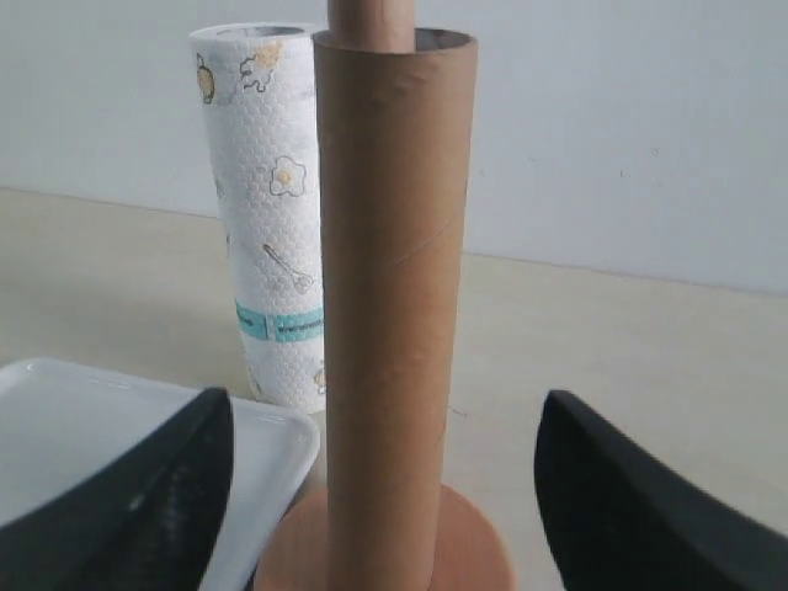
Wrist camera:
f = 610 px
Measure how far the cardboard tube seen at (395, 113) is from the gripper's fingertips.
Approximately 3.5 inches.
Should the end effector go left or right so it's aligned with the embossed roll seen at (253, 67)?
Left.
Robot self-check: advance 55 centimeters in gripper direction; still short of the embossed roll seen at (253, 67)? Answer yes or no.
No.
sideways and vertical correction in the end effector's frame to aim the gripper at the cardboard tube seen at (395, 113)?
Right 0.1 inches, up 2.1 inches.
